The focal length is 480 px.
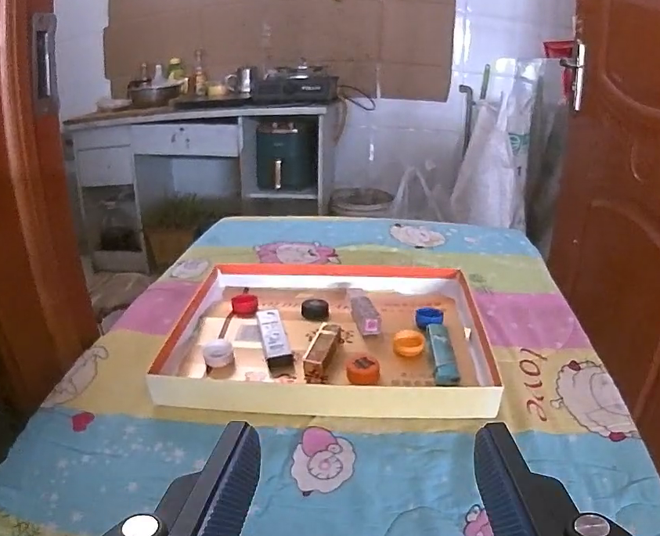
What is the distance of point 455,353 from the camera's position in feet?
1.486

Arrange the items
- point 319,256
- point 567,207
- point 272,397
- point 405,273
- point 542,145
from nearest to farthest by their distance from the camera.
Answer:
point 272,397
point 405,273
point 319,256
point 567,207
point 542,145

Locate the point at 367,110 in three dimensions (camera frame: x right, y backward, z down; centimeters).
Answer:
(16.6, -217.6, -73.7)

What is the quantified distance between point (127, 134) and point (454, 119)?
1.483 meters

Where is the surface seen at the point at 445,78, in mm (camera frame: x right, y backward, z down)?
(524, -2116, -902)

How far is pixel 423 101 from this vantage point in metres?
2.171

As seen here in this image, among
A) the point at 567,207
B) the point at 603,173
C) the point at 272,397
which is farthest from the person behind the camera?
the point at 567,207

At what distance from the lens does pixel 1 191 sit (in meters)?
0.348

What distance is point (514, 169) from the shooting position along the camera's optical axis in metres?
1.536

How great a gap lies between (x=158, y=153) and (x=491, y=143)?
4.307 ft

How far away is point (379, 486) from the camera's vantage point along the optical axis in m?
0.312

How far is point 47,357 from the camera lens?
16.38 inches

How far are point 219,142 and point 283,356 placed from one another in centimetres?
158.7

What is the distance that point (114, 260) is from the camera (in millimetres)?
2183

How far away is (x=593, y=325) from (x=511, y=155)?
75.9 centimetres

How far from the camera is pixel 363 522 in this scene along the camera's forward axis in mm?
284

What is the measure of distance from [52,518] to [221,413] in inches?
6.62

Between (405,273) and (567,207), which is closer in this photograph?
(405,273)

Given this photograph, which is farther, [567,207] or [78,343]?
[567,207]

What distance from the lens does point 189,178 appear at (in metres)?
2.218

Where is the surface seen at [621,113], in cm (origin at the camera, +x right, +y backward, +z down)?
(58.0, -81.8, -32.9)

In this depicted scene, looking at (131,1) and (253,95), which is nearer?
(253,95)

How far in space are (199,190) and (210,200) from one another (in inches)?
3.31
